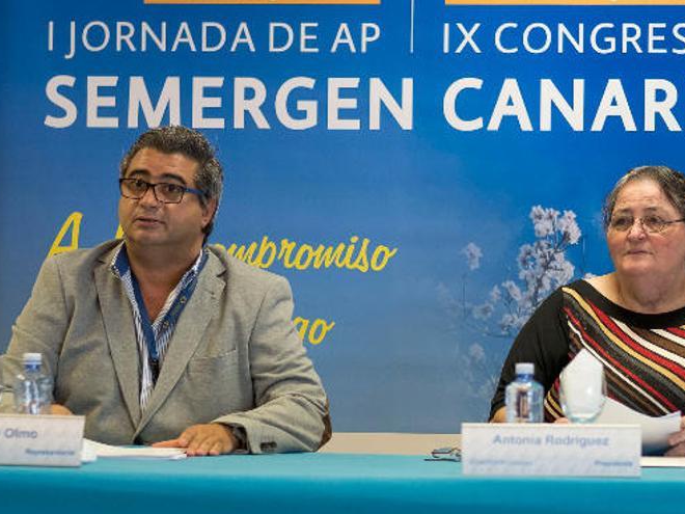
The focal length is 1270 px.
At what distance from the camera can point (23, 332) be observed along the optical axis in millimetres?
3063

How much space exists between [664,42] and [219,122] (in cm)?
165

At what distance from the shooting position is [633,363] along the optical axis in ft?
10.2

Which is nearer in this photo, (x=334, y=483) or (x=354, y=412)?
(x=334, y=483)

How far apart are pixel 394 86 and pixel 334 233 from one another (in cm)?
58

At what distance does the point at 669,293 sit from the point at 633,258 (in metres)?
0.15

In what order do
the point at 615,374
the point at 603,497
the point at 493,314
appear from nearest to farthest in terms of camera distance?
the point at 603,497
the point at 615,374
the point at 493,314

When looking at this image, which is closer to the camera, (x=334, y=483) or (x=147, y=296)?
(x=334, y=483)

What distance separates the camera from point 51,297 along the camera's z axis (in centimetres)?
310

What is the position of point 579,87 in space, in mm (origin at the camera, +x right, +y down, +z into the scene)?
(857, -612, 4576)

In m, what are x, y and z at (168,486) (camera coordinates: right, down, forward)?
(-0.27, 0.36, 1.99)

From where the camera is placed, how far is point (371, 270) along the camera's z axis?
4.64 m

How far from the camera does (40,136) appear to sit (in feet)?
15.5

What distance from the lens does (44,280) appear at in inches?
124

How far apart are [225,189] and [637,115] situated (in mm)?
1522

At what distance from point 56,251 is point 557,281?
1837 millimetres

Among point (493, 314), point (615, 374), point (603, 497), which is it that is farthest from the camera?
point (493, 314)

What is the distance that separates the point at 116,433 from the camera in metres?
2.97

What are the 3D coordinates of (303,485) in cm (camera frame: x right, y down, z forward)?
(-6, 35, 197)

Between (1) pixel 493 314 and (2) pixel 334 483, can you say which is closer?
(2) pixel 334 483

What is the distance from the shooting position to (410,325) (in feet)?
15.1

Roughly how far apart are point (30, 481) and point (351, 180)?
274 centimetres

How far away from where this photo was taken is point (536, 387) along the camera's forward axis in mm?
2230
